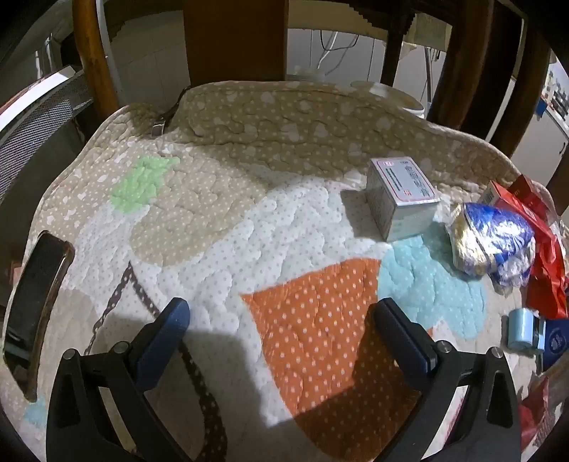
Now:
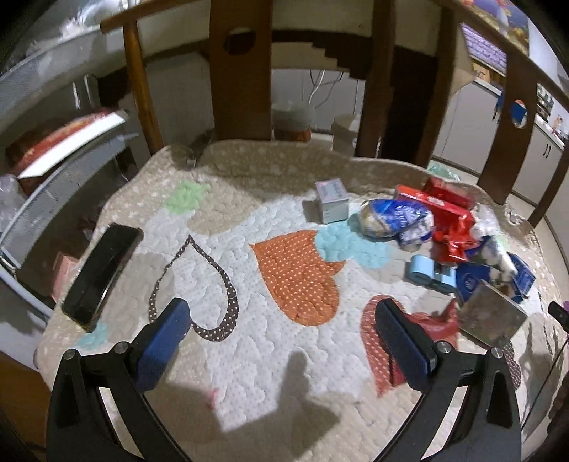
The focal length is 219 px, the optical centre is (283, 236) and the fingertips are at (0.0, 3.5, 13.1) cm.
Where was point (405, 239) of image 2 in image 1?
[504, 276]
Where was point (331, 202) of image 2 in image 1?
[412, 206]
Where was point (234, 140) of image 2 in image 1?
[220, 82]
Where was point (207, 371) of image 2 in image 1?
out of view
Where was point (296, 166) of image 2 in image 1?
[328, 128]
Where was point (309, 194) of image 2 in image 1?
[351, 178]
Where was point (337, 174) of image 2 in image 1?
[400, 147]
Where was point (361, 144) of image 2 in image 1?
[442, 106]
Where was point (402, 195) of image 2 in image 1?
[502, 200]
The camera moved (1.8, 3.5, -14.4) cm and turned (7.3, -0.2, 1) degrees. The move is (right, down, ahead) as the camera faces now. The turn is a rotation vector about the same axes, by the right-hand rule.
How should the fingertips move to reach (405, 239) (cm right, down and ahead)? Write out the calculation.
Match in image 1: (504, 276)
Lens distortion: too large to triangulate
Depth ≈ 23.4 cm
Right of the camera ≈ 14.7 cm
Down from the camera ≈ 0.3 cm
From the fingertips = (right, down, depth) - fingertips = (14.7, 0.3, 23.4) - (0.0, 3.5, 13.1) = (14.7, -3.2, 10.3) cm
Would the fingertips close on that exact spot? no
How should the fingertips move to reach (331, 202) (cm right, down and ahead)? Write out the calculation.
Match in image 1: (412, 206)
Lens distortion: too large to triangulate
Depth ≈ 25.5 cm
Right of the camera ≈ 5.8 cm
Down from the camera ≈ -4.0 cm
From the fingertips = (right, down, depth) - fingertips = (5.8, -4.0, 25.5) - (0.0, 3.5, 13.1) = (5.8, -7.5, 12.4) cm
Would the fingertips close on that exact spot? no
